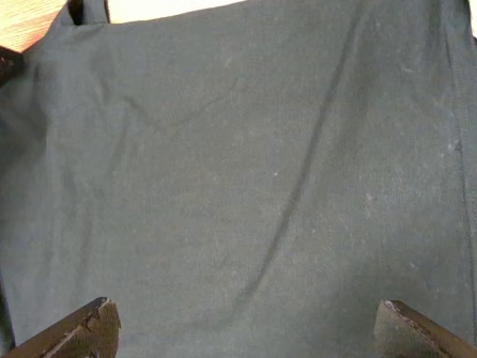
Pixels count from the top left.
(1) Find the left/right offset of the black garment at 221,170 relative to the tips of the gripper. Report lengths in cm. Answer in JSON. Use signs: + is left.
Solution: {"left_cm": 2.4}
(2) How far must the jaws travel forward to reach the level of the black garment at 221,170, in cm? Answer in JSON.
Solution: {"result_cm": 22.5}
